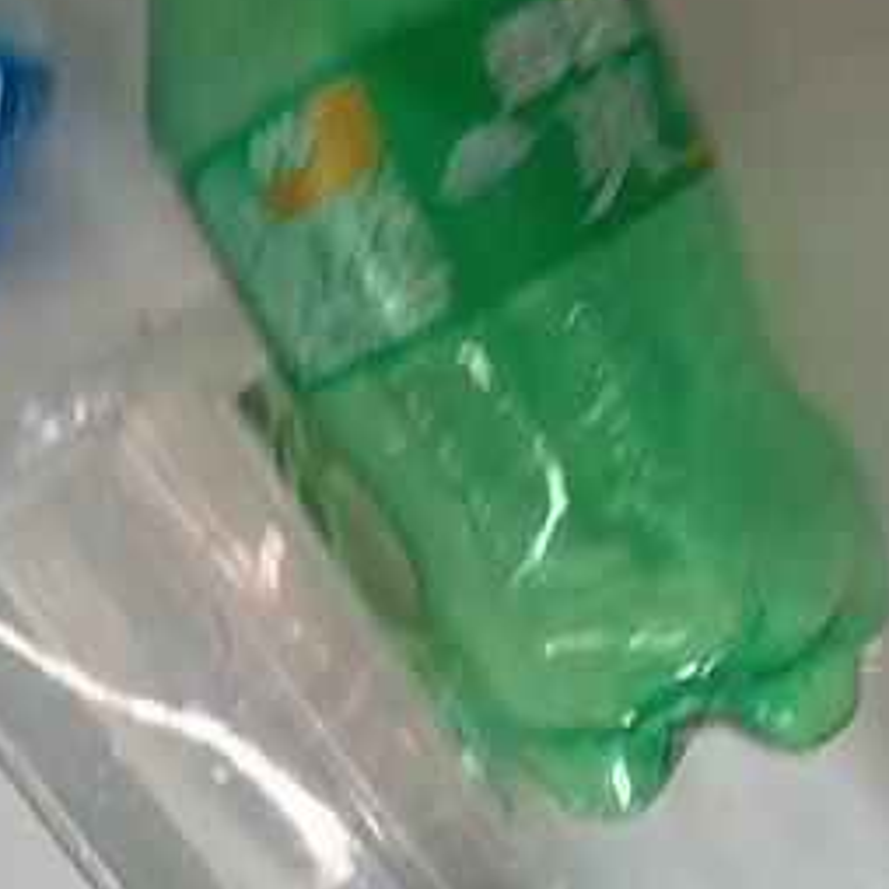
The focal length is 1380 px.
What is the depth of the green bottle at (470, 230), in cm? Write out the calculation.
True size ≈ 5.7 cm
Endpoints: (258, 326), (702, 127)
Size in pixels = √((702 - 258)² + (326 - 127)²) = 487 px
Distance from the camera = focal length · true size / size in pixels = 1380 · 5.7 / 487 = 16.2 cm
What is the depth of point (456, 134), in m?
0.15
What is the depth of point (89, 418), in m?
0.17
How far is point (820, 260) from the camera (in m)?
0.20
